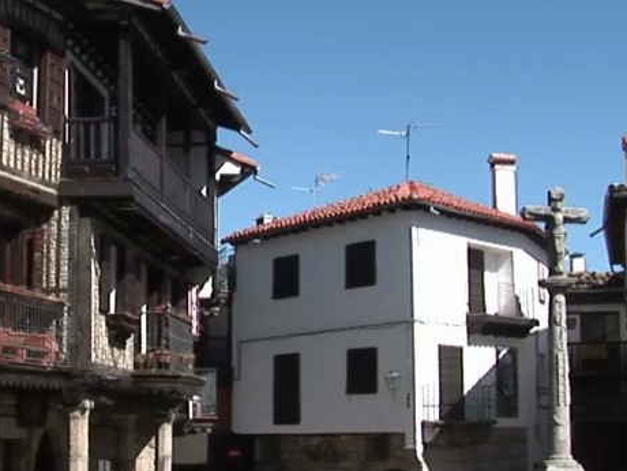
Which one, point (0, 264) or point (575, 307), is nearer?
point (0, 264)

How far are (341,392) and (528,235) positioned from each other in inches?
267

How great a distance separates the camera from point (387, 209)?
1300 inches

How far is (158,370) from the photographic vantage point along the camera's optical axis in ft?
76.6

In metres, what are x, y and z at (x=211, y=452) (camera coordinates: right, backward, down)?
(-2.85, -37.21, 6.11)

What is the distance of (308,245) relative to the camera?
3559cm

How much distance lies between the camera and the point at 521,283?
35637 millimetres

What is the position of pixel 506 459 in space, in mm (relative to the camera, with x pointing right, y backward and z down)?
(4972, -34641, 5781)

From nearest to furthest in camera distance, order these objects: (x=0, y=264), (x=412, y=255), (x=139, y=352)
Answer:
(x=0, y=264) → (x=139, y=352) → (x=412, y=255)

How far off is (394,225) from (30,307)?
14.9 m

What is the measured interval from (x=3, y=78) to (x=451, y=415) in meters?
16.7

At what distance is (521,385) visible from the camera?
34950 millimetres

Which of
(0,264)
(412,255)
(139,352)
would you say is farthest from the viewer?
(412,255)

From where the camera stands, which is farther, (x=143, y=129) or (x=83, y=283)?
(x=143, y=129)

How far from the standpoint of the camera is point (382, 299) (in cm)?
3329

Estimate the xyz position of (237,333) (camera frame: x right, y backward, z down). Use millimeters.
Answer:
(-2109, -36999, 2737)

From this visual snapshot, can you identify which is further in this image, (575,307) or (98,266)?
(575,307)

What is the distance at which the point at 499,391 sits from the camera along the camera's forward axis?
3412 cm

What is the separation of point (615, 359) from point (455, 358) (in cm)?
623

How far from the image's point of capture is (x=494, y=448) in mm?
34155

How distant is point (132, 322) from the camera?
23.0m

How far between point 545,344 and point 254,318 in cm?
791

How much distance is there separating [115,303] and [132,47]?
4555mm
